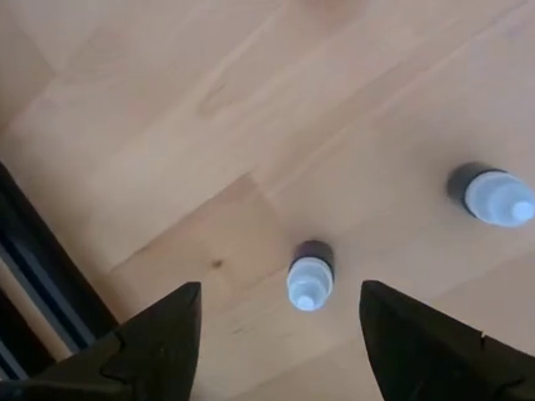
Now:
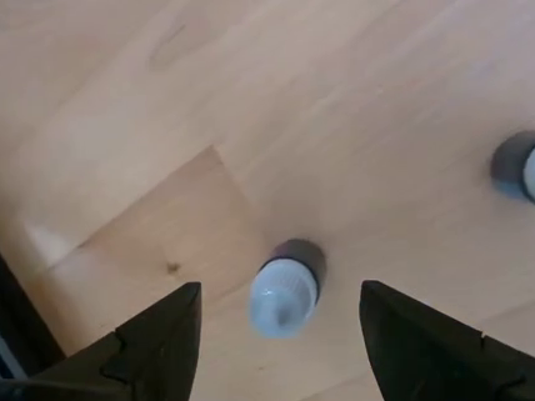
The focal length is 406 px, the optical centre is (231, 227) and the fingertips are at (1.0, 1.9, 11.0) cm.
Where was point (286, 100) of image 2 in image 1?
[303, 140]
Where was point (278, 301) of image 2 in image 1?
[307, 288]
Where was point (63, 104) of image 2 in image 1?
[126, 143]
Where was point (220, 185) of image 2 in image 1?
[254, 201]
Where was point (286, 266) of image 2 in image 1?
[311, 263]
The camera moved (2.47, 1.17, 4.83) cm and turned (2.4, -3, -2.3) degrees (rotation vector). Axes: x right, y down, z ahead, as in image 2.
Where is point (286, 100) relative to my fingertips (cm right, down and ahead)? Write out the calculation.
In image 1: (303, 140)
Lens distortion: small
With the camera's turn undone = (303, 140) rotated by (-2.4, 3, 2.3) degrees = (328, 160)
Parallax in y = 160 − 100 = 60 px
Pixels from centre = 160 − 227 = -67 px
Depth = (focal length × move down − pixels from centre × move ahead) ÷ parallax = (406 × 1.17 − (-67) × 4.83) ÷ 60 = (475.02 − (-323.61)) ÷ 60 = 798.63 ÷ 60 = 13.3 cm
Right of the camera = (x − centre x) × depth ÷ focal length = (286 − 231) × 13.3 ÷ 406 = 1.8 cm
Down from the camera = (y − centre y) × depth ÷ focal length = (100 − 227) × 13.3 ÷ 406 = -4.2 cm
Offset = (right, down, depth) − fingertips = (1.8, -4.2, 13.3) − (1.0, 1.9, 11.0) = (0.8, -6.1, 2.3) cm
Between the fingers? no
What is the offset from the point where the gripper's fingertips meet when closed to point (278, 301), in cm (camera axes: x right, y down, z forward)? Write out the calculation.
In image 1: (307, 288)
Lens distortion: small
With the camera's turn undone = (307, 288) rotated by (-2.4, 3, 2.3) degrees = (327, 310)
Parallax in x = 327 − 278 = 49 px
Pixels from centre = 327 − 231 = 96 px
Depth = (focal length × move right − pixels from centre × move ahead) ÷ parallax = (406 × 2.47 − 96 × 4.83) ÷ 49 = (1002.82 − 463.68) ÷ 49 = 539.14 ÷ 49 = 11.0 cm
Right of the camera = (x − centre x) × depth ÷ focal length = (278 − 231) × 11.0 ÷ 406 = 1.3 cm
Down from the camera = (y − centre y) × depth ÷ focal length = (301 − 227) × 11.0 ÷ 406 = 2.0 cm
Offset = (right, down, depth) − fingertips = (1.3, 2.0, 11.0) − (1.0, 1.9, 11.0) = (0.3, 0.1, 0.0) cm
Between the fingers? yes
